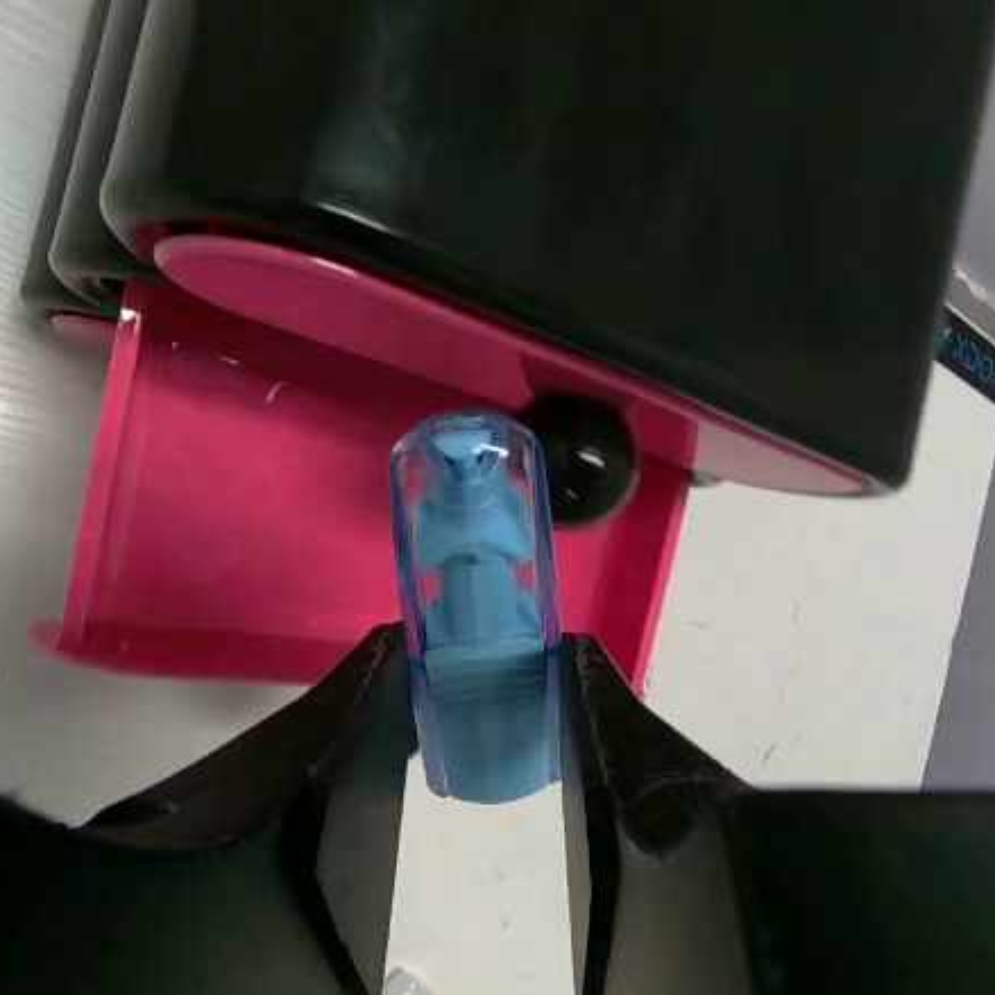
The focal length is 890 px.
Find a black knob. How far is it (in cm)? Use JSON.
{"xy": [588, 440], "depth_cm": 17.9}
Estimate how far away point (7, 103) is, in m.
0.255
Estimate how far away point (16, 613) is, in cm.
27.0
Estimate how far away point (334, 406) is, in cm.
24.0
